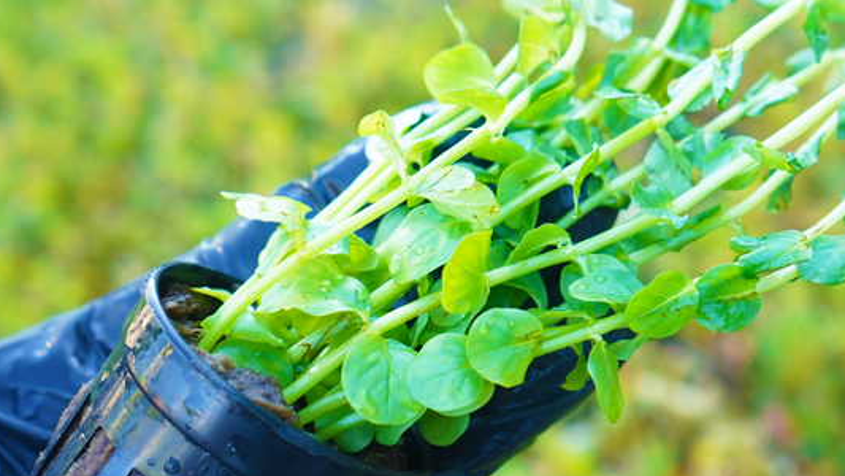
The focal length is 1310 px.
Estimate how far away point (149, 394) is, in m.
0.193
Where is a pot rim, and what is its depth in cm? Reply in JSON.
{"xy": [243, 399], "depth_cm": 18.7}
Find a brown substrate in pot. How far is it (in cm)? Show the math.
Position in the image: (243, 376)
Edges: (162, 300), (401, 470)
Apparent size = √((401 - 162)² + (470 - 300)²) = 293 px
True size ≈ 4.7 cm
Distance from the camera = focal length × true size / apparent size = 1310 × 4.7 / 293 = 21.0 cm
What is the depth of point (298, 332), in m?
0.203
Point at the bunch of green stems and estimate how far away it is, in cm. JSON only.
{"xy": [601, 157], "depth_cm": 19.4}
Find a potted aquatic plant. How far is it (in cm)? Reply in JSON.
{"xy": [493, 257], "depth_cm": 20.6}
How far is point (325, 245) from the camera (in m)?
0.190
